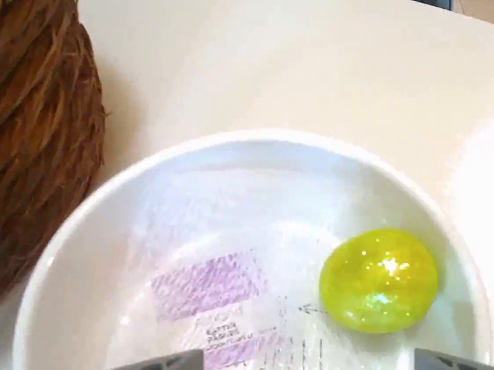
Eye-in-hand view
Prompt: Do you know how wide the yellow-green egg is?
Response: 40 mm

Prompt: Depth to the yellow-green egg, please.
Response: 132 mm

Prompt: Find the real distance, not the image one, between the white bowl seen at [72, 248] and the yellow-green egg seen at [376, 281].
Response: 100 mm

